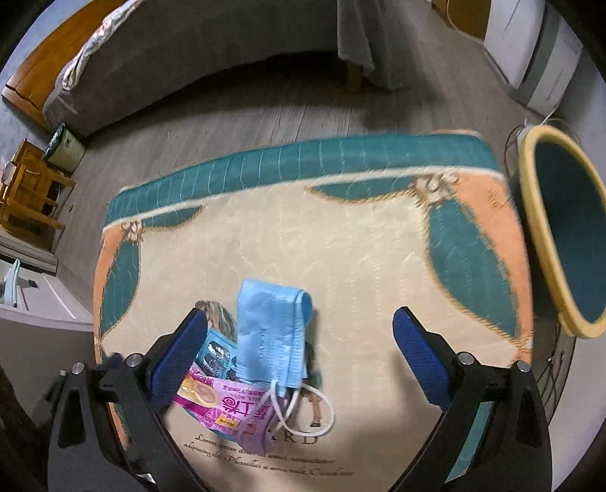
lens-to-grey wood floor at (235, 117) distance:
57.7 cm.
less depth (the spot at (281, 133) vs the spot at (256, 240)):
The spot at (256, 240).
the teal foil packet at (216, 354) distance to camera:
17.3 cm.
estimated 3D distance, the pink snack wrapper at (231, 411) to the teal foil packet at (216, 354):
5.2 cm.
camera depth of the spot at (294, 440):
14.6 cm.
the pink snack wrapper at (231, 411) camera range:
13.7 cm.
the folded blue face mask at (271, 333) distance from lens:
14.8 cm.
